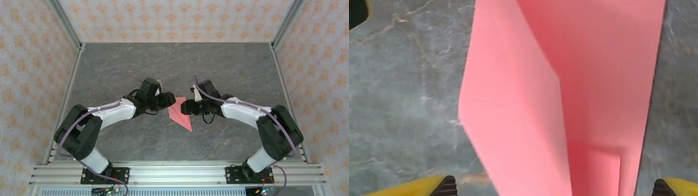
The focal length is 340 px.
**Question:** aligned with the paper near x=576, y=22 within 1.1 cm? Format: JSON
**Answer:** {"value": false}

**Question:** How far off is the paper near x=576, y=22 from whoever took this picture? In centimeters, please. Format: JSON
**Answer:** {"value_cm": 14.6}

